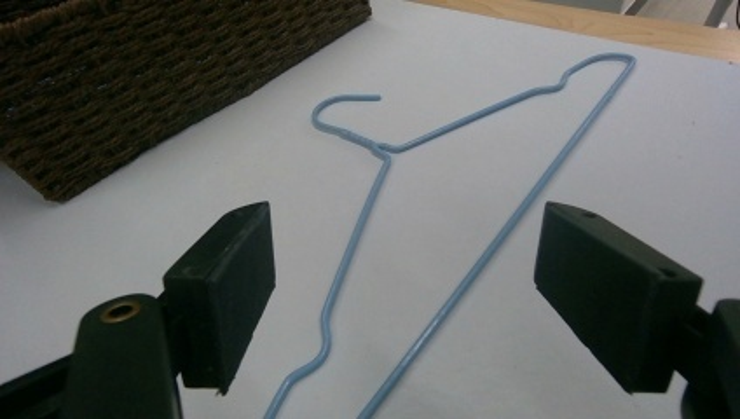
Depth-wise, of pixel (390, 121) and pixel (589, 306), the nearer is pixel (589, 306).
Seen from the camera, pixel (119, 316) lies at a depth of 2.5 inches.
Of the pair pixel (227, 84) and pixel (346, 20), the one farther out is pixel (346, 20).
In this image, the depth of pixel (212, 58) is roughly 13.3 inches.
